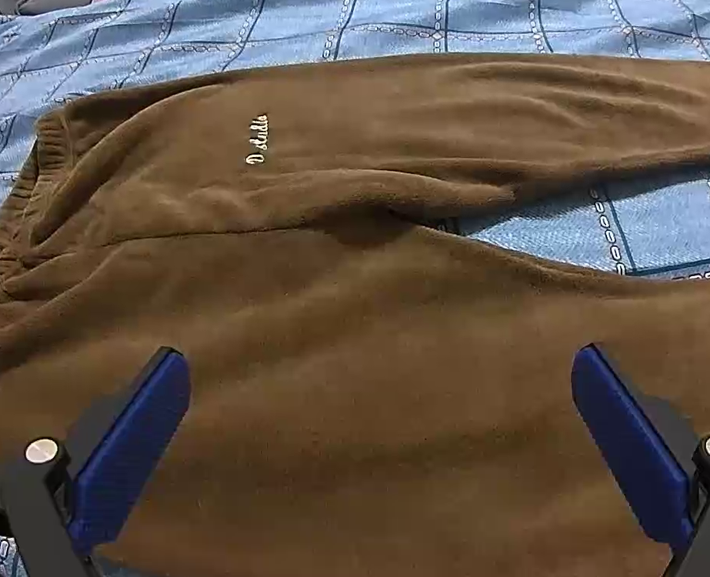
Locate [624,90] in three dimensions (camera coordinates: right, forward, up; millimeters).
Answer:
(285, 410, 200)

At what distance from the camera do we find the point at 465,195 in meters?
0.34

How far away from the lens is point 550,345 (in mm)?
267

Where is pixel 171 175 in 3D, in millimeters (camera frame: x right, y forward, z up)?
(-160, 381, 94)

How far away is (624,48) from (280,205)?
0.48 meters

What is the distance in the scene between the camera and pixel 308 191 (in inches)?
13.34

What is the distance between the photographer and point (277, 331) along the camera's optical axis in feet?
0.95

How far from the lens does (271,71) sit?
18.53 inches

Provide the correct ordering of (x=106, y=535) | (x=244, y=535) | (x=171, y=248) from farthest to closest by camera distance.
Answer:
(x=171, y=248), (x=244, y=535), (x=106, y=535)

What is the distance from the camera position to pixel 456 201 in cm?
33.6

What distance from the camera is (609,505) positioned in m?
0.20

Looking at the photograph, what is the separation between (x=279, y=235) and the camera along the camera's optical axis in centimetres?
32.9

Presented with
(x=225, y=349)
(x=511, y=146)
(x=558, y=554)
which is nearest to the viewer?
(x=558, y=554)

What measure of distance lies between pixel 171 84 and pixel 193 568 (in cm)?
45.0

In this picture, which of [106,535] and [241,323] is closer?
[106,535]

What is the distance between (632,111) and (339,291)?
1.125ft

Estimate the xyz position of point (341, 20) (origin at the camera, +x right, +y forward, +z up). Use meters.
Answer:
(-0.021, 0.547, 0.346)

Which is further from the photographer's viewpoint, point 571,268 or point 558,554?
point 571,268

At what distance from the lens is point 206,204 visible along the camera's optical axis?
1.164 ft

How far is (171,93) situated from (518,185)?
1.187 feet

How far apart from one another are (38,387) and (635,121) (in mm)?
549

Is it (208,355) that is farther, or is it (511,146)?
(511,146)

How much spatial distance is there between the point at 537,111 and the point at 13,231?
49.5 centimetres
